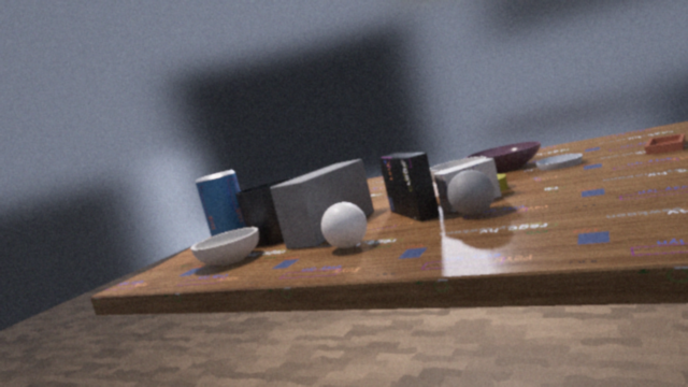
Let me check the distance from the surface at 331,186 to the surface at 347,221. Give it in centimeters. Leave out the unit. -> 13.4
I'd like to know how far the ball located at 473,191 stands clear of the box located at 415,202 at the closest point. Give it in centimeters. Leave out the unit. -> 2.2
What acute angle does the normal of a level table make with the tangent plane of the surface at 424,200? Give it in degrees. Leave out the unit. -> 0
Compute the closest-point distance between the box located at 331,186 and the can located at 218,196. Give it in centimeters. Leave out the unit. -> 13.1
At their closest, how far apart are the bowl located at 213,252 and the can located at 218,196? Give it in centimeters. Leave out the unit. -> 4.8
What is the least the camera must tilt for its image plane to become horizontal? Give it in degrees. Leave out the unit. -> 82
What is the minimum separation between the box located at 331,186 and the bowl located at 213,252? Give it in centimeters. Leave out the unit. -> 3.6
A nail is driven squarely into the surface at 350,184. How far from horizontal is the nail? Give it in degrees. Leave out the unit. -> 0
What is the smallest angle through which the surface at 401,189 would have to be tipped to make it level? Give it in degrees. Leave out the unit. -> 90
